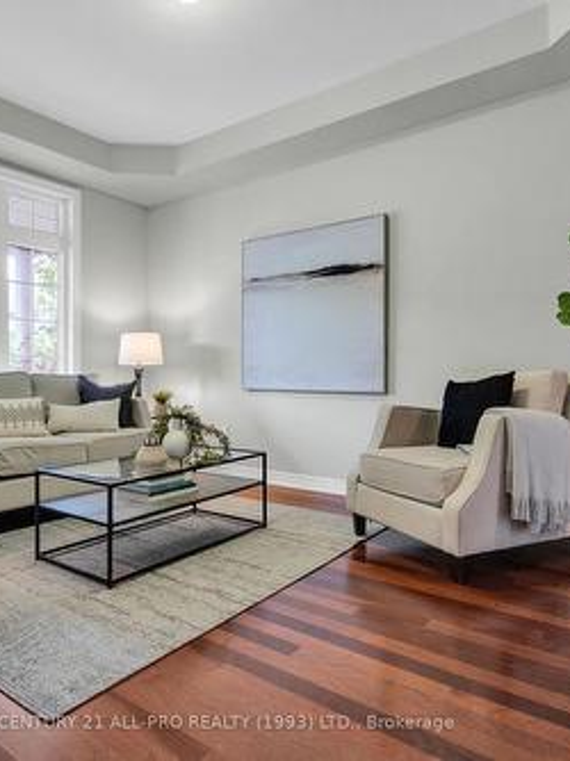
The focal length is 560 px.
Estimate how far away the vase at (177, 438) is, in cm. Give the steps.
Edge pixels: (175, 419), (175, 461)
Physical size ≈ 21.1 cm
Apparent size = 461 − 419 = 42 px
Distance from the camera = focal length × physical size ÷ apparent size = 560 × 21.1 ÷ 42 = 281.3 cm
